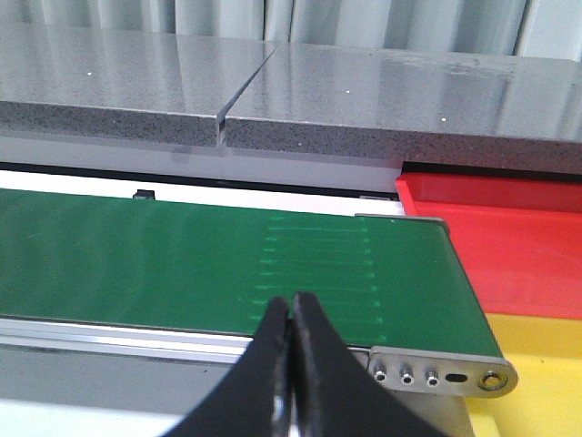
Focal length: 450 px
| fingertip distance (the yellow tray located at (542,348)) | 30cm |
